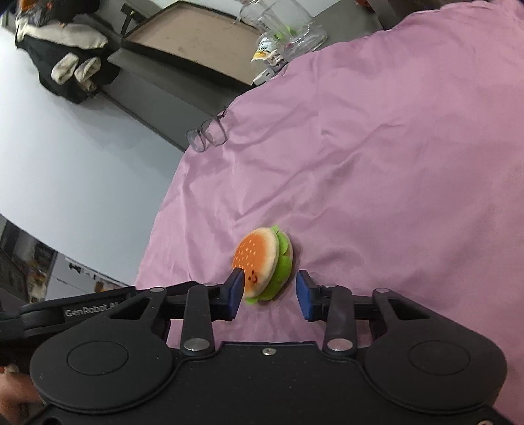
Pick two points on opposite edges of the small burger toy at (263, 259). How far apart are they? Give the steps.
Actual size ≈ 5.2 cm
Endpoints: (252, 231), (276, 293)
Apparent size = √((276 - 252)² + (293 - 231)²) = 66 px
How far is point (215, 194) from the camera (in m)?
0.320
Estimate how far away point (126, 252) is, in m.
1.215
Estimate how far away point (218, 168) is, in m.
0.345
